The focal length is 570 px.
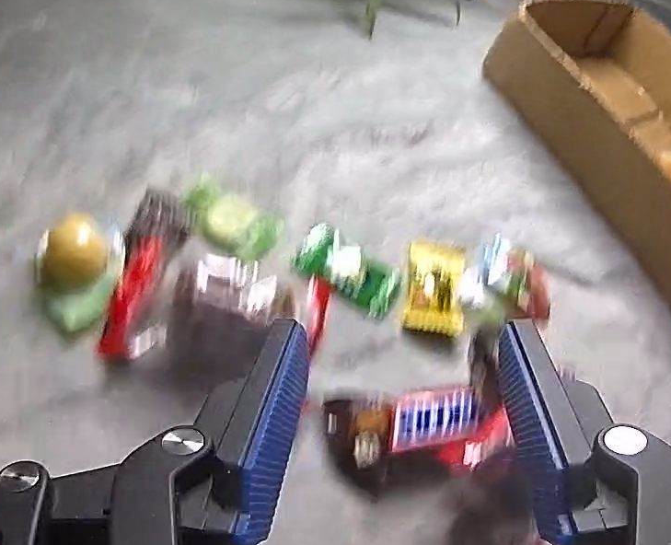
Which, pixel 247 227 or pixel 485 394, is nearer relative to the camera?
pixel 485 394

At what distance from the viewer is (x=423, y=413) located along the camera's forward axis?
0.724ft

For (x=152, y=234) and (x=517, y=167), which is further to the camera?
(x=517, y=167)

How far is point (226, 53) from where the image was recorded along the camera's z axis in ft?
1.063

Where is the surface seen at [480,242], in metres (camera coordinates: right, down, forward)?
(0.078, -0.015, 0.298)

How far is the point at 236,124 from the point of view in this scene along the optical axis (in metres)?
0.297

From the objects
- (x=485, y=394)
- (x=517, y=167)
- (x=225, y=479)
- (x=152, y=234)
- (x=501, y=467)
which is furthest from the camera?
(x=517, y=167)

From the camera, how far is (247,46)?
1.089ft

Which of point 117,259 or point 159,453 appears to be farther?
point 117,259

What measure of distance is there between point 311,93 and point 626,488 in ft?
0.968

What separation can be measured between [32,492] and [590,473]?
0.082m

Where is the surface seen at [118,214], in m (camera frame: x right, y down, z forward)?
(-0.102, -0.024, 0.252)

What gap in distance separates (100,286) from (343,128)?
164 mm

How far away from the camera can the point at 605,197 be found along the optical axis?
1.063ft

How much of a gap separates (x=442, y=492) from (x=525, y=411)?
15.0 cm

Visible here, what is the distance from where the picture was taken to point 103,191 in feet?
0.837

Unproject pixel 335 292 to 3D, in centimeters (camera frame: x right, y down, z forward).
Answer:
(0.0, 0.9, 26.1)

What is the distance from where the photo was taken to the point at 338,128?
315mm

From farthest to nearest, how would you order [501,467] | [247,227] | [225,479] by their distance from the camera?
[247,227], [501,467], [225,479]

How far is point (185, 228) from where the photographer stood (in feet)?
0.836

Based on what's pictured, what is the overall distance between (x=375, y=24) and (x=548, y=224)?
19.0cm

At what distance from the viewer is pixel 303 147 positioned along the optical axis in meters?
0.301

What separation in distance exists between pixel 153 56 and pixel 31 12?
3.80 inches
